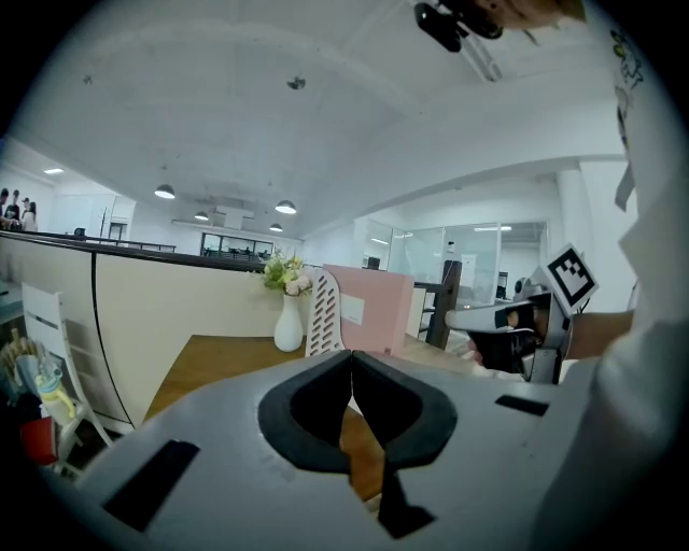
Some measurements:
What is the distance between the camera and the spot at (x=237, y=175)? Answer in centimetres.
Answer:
362.6 cm
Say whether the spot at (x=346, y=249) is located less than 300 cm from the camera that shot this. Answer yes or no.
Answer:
No
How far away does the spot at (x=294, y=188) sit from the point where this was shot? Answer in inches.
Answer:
170.5 in
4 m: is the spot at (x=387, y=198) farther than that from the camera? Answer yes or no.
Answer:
No
